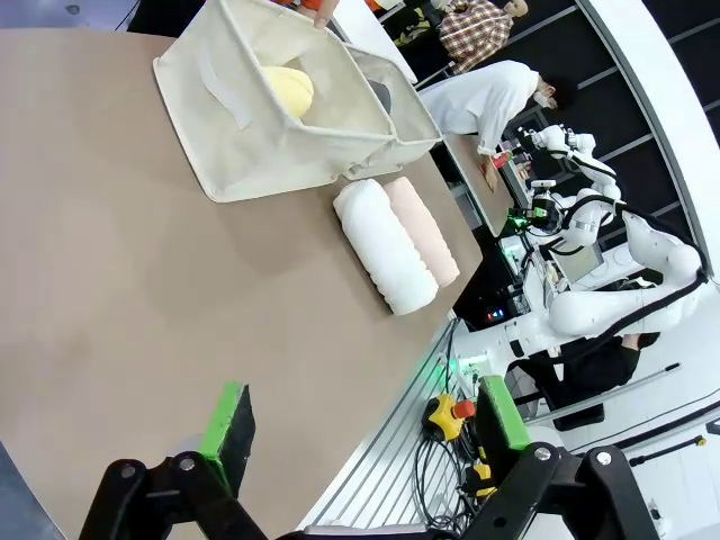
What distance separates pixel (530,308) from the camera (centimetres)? roughly 204.5 centimetres
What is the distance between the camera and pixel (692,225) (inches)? roughly 118.3 inches
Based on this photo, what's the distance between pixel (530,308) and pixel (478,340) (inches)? roughly 44.4 inches
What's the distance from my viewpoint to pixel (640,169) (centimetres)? roughly 334.8 centimetres
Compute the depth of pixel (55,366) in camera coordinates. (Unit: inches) roughly 9.3 inches
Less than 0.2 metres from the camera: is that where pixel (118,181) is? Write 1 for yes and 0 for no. 0
